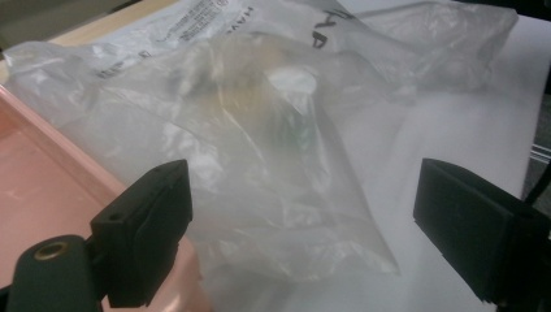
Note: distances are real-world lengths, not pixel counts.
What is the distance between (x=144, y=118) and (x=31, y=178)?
0.10m

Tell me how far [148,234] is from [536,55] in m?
0.47

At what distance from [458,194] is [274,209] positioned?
148 mm

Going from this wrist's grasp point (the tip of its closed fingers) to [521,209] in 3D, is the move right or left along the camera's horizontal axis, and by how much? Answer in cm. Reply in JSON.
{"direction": "right", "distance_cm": 4.7}

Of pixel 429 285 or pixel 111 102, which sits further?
pixel 111 102

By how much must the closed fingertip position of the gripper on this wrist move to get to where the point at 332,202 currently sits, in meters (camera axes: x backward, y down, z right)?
(-0.103, 0.028, 0.034)

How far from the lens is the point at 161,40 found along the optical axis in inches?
14.05

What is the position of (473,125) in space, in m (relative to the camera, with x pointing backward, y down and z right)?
(-0.267, -0.029, 0.189)

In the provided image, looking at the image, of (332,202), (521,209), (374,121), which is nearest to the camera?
(521,209)

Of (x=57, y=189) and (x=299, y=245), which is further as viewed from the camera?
(x=57, y=189)

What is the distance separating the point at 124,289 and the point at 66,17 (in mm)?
1649

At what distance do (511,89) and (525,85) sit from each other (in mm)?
21

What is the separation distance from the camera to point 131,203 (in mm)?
68

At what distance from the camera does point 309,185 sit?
8.90 inches

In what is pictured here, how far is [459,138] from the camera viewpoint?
0.26 m

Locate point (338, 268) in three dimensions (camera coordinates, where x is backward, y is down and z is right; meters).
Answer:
(-0.186, 0.074, 0.042)

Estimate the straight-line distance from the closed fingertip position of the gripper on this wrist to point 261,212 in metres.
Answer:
0.11

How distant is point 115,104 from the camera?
0.891ft

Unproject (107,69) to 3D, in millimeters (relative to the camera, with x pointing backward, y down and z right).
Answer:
(-311, -96, -187)

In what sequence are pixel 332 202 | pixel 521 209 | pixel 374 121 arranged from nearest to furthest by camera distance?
pixel 521 209, pixel 332 202, pixel 374 121

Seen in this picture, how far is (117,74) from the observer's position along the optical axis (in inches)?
11.97

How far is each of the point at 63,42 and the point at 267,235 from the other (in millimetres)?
439

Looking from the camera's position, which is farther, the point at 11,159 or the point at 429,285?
the point at 11,159

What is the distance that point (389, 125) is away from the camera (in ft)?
0.87

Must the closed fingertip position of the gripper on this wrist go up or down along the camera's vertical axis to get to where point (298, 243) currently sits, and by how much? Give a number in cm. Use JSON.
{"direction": "down", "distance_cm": 5.4}

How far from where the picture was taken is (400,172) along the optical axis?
0.23 m

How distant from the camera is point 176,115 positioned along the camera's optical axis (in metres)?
0.27
